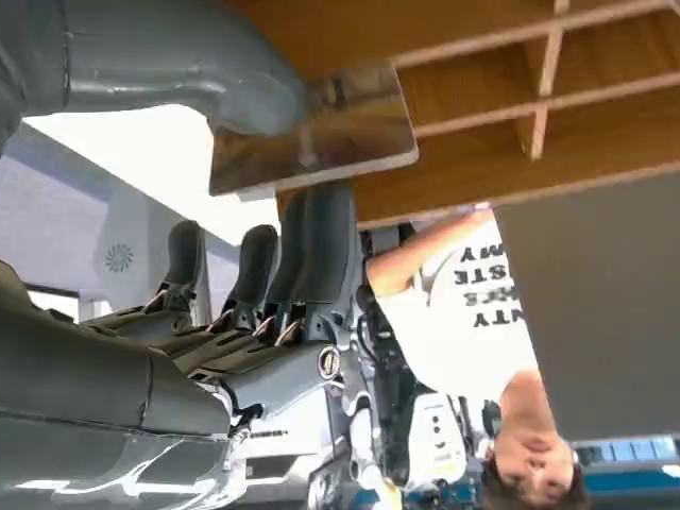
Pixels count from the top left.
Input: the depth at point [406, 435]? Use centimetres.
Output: About 194.9 centimetres
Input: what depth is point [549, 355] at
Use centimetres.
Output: About 31.4 centimetres
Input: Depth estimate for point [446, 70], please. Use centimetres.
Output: About 17.4 centimetres
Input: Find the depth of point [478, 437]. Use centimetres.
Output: About 213.9 centimetres
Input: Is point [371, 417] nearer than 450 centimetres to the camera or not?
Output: Yes
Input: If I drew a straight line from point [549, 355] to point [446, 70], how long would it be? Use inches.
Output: About 8.6 inches
